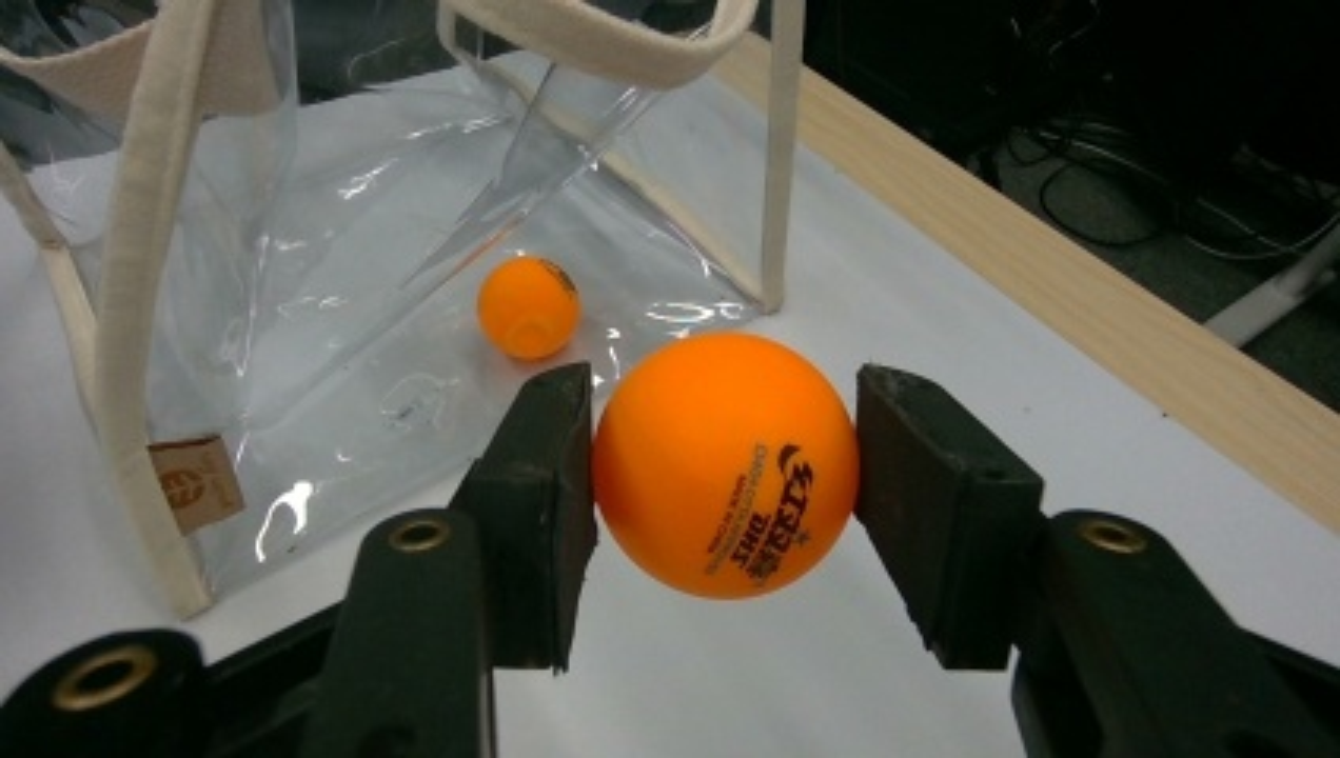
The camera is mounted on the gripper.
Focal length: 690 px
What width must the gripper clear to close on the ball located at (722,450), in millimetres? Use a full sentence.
The real width of the ball located at (722,450) is roughly 34 millimetres.

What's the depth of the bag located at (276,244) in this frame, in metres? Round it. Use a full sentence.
The distance between the lens and the bag located at (276,244) is 0.32 metres.

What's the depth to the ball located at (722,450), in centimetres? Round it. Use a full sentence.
The distance between the lens and the ball located at (722,450) is 8 centimetres.

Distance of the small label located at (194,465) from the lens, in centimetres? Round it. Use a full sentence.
Seen from the camera, the small label located at (194,465) lies at a depth of 19 centimetres.

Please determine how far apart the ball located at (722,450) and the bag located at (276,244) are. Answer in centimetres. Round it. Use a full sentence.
The actual distance between the ball located at (722,450) and the bag located at (276,244) is close to 31 centimetres.

